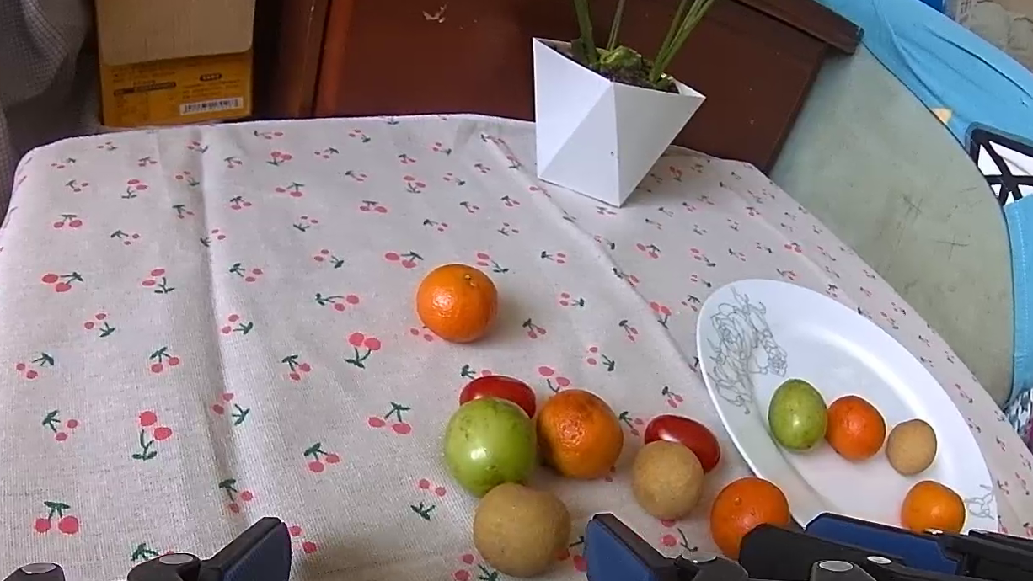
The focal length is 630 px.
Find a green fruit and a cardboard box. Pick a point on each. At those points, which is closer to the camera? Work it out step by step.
Green fruit: pixel (490, 448), depth ~ 18.7 cm
Cardboard box: pixel (179, 31), depth ~ 39.6 cm
Comparison: 18.7 < 39.6
Answer: green fruit
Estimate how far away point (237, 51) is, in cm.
42.1
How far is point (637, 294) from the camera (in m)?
0.305
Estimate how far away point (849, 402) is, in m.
0.244
